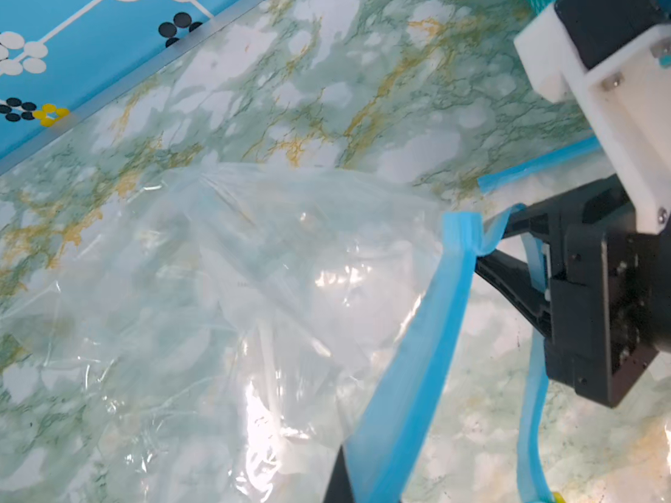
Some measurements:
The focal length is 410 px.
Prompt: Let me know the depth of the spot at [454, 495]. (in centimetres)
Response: Maybe 33 centimetres.

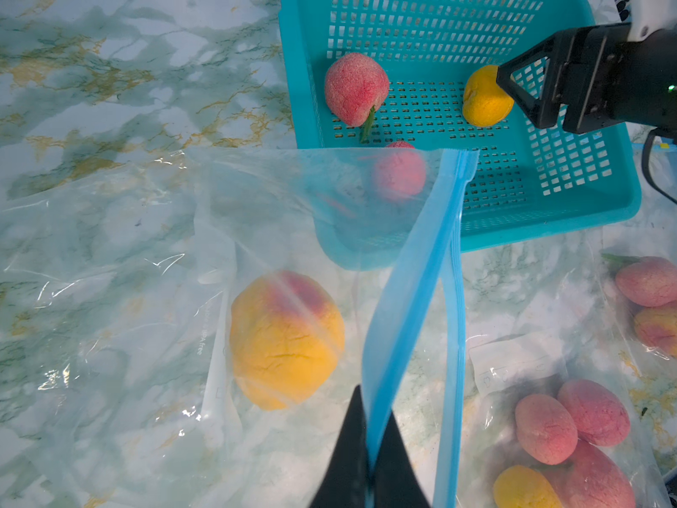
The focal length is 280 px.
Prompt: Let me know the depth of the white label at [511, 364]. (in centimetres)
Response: Maybe 34 centimetres.

